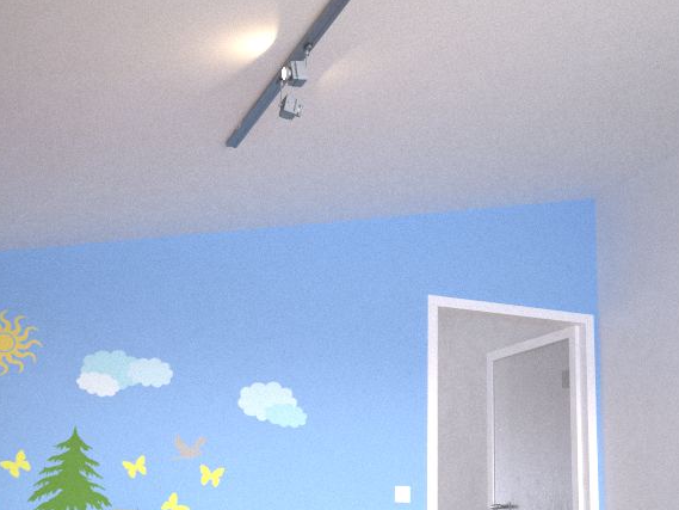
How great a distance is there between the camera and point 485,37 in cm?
342

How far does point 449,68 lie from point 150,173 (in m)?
1.25

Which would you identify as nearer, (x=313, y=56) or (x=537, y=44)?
(x=313, y=56)

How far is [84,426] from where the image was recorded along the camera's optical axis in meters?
4.73

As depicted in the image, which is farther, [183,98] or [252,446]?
[252,446]

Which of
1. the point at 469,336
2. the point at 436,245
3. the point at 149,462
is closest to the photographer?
the point at 149,462

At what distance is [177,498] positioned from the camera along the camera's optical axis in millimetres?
4792

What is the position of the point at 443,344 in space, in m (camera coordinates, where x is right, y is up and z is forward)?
(0.76, -0.66, 7.72)

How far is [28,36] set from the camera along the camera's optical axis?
2.87m

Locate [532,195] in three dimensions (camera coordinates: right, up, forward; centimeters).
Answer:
(104, 32, 570)

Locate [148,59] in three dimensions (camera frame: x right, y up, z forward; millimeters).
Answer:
(-538, 551, 3132)

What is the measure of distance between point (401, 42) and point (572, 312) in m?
2.88

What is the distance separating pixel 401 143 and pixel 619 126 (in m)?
1.05

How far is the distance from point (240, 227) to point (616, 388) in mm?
2192

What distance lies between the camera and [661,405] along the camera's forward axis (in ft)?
17.1

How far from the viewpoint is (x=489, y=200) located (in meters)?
5.62

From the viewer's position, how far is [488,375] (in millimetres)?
6624

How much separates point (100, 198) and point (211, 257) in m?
0.91

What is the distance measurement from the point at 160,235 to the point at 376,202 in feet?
3.42

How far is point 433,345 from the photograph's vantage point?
544 centimetres

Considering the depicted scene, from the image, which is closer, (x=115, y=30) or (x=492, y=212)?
(x=115, y=30)

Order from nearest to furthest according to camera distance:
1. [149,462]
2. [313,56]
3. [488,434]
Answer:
[313,56], [149,462], [488,434]

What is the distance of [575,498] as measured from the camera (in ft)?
18.4
